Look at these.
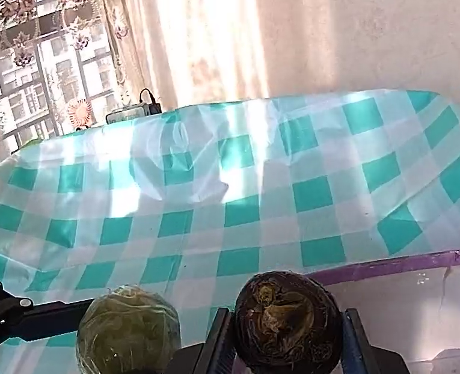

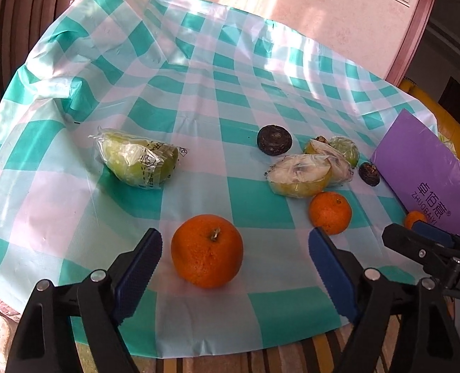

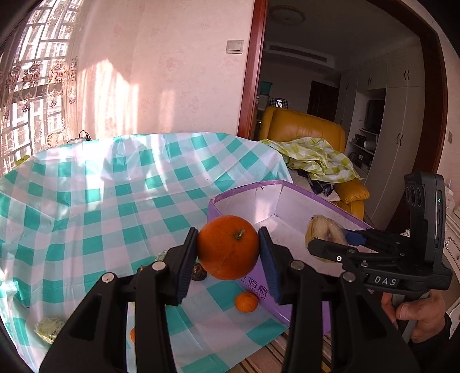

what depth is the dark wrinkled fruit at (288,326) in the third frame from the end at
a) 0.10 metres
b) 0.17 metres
a

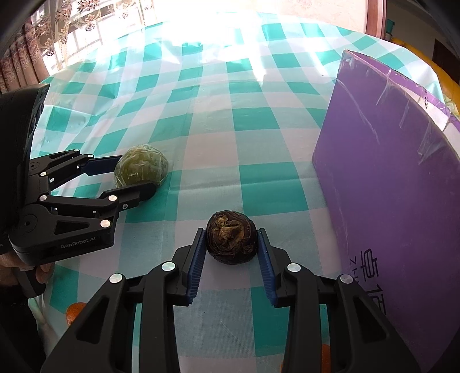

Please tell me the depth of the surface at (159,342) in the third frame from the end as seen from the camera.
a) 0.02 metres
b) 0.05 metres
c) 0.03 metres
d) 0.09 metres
d

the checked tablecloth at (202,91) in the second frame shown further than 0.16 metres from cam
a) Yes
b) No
a

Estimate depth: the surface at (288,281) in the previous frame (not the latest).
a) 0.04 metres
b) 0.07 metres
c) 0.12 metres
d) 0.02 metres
b

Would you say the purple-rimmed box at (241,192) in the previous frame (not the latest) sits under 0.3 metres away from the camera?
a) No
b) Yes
a

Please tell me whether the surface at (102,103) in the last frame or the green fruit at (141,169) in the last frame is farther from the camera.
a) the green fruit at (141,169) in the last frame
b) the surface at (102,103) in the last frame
b

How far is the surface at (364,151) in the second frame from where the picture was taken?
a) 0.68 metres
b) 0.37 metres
b

